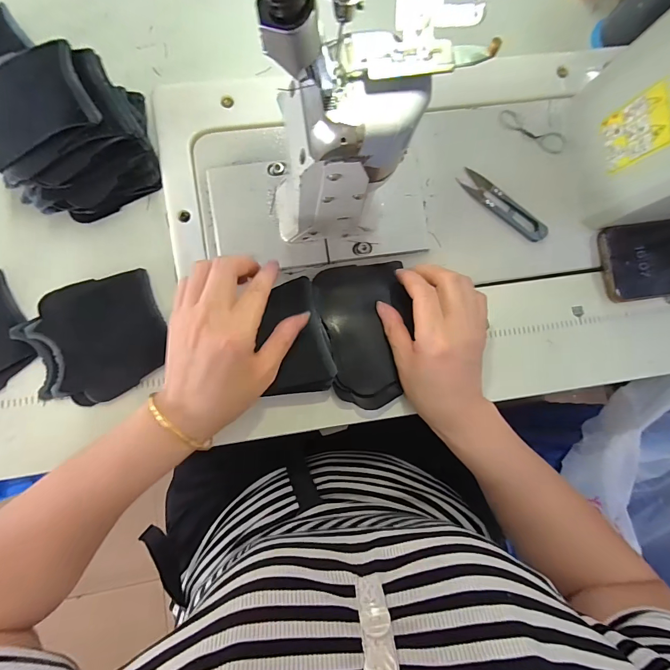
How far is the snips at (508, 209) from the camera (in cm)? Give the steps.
Opposite edges: (458, 179), (542, 240)
True size ≈ 10.3 cm
Size in pixels = sqrt((542 - 458)^2 + (240 - 179)^2) = 104 px
Focal length ≈ 360 px
Depth = focal length * true size / size in pixels = 360 * 10.3 / 104 = 35.7 cm
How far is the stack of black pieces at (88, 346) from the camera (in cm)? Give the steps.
Opposite edges: (11, 337), (150, 286)
True size ≈ 13.5 cm
Size in pixels = sqrt((150 - 11)^2 + (337 - 286)^2) = 148 px
Depth = focal length * true size / size in pixels = 360 * 13.5 / 148 = 32.8 cm
